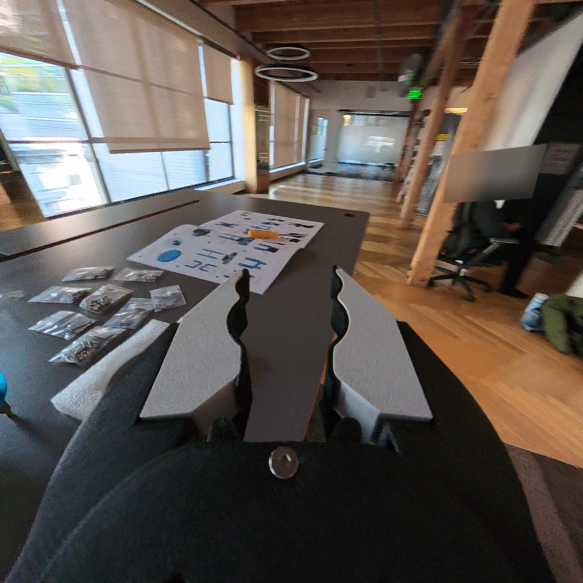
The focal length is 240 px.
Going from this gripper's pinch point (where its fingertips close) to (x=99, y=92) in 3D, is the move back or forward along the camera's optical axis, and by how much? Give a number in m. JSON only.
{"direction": "forward", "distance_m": 2.919}

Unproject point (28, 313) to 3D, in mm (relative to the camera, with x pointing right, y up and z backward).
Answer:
(-344, -28, -319)

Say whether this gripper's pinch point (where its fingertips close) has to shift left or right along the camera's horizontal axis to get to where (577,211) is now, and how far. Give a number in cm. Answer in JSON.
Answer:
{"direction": "right", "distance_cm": 446.8}

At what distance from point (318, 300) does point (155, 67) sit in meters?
5.129

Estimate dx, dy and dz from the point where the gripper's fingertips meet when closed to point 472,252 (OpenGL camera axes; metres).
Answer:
(1.854, 0.384, -2.347)

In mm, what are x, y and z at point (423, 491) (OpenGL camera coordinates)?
(25, -37, -46)

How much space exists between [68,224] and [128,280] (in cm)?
38.4

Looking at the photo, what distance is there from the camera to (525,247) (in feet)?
7.726

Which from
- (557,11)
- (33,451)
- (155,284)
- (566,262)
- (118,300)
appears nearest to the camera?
(33,451)

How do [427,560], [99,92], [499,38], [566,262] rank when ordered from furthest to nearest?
[99,92]
[566,262]
[499,38]
[427,560]

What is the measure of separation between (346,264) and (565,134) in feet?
17.261

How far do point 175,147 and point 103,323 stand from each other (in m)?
5.123

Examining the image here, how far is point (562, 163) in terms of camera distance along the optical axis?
11.831 ft

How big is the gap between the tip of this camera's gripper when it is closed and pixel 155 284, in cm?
32.9

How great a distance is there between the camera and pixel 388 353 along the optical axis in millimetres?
79

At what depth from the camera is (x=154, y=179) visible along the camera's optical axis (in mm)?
4302

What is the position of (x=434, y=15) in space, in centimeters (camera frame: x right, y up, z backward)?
(237.8, 458.8, -406.3)

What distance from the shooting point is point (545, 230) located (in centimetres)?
403.0

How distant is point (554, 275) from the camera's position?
3.283 m

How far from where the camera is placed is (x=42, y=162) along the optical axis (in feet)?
9.473

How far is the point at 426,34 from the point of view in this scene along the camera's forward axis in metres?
4.608

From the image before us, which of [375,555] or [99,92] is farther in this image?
[99,92]

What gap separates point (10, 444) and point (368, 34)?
7237 mm

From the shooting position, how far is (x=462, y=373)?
1.768 m

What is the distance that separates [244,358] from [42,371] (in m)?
0.297

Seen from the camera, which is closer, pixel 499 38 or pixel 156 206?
pixel 156 206

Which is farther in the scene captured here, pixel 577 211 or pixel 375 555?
pixel 577 211
